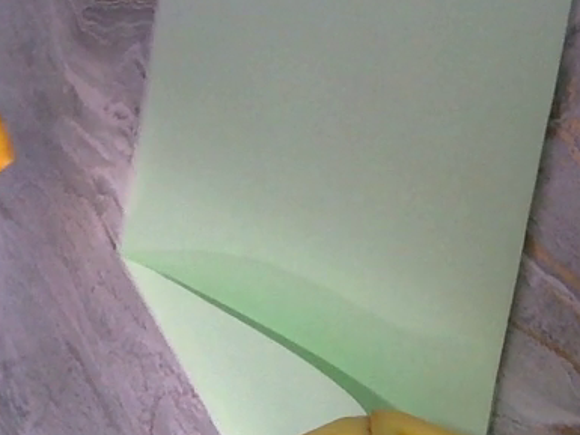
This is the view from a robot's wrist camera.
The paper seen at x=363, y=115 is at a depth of 5 inches.
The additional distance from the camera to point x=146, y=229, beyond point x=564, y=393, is 3 inches.
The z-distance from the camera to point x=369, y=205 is 5 inches.
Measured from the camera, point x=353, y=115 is 5 inches away.
